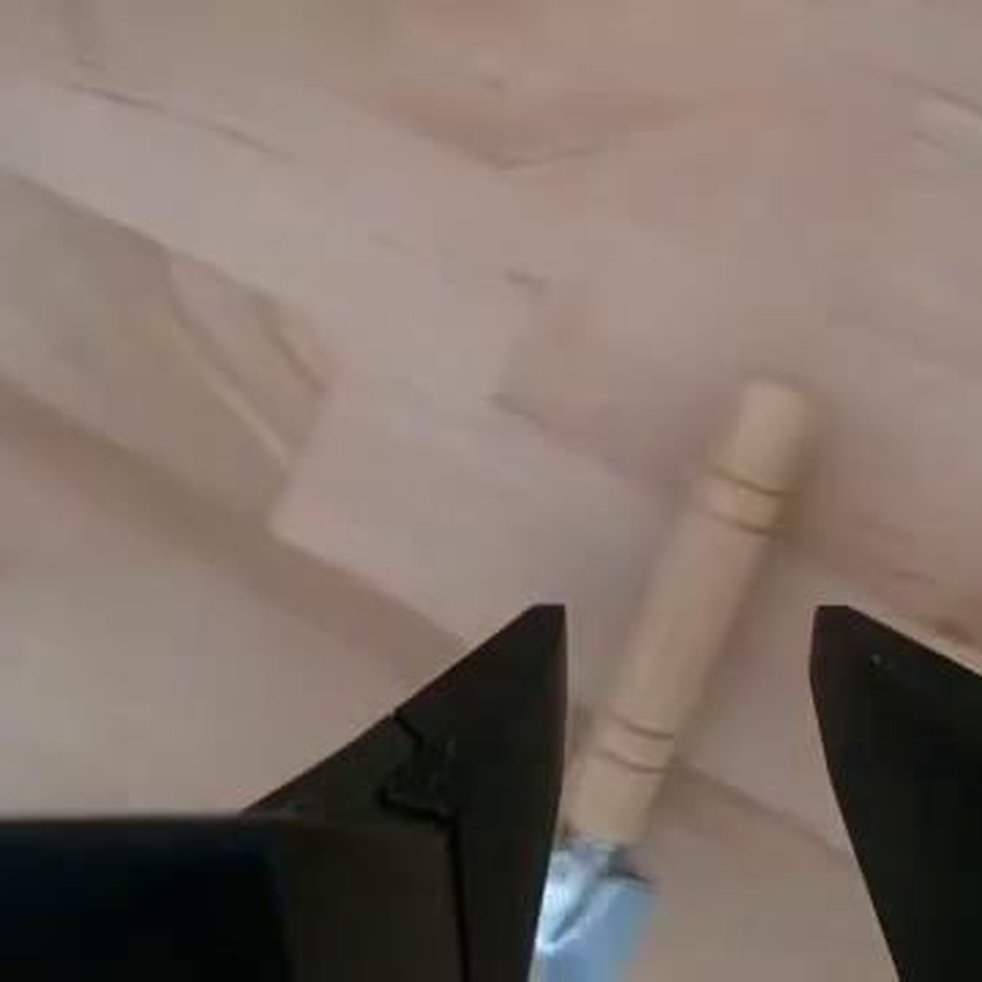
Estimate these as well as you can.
Can you tell how far the pale turned-wood tool handle near (707, 563) is from the camera? I need it in m. Roughly is fine. Answer: ~0.16 m.
Give me a length estimate for the pale turned-wood tool handle near (707, 563). I need it in m. Roughly is fine. Answer: ~0.09 m.
Does the pale turned-wood tool handle near (707, 563) measure less than 0.03 m from side to side? Answer: Yes.
